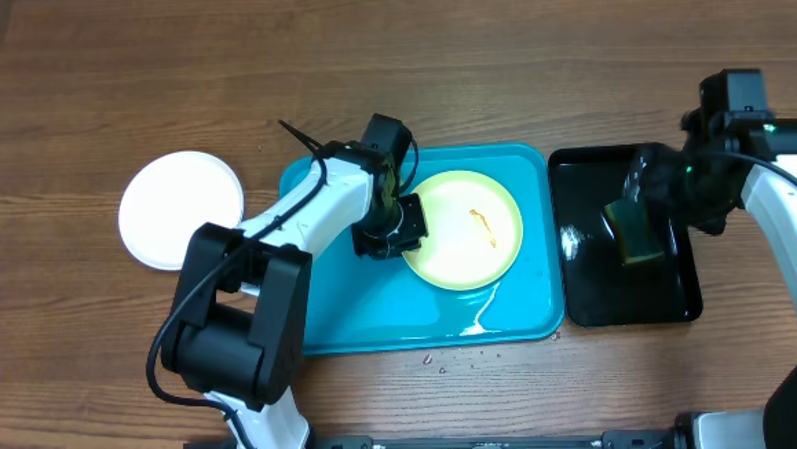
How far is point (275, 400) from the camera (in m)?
0.502
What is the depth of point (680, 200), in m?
0.719
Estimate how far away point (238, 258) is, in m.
0.509
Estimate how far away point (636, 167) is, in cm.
74.8
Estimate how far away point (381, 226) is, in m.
0.784
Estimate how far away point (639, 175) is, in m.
0.747
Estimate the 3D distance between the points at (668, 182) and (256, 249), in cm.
47.3
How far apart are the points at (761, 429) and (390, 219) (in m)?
0.451
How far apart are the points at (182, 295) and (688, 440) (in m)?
0.554
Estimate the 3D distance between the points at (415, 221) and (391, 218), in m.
0.052
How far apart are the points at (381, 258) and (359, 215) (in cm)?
20.4
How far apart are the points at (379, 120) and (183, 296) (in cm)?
34.5
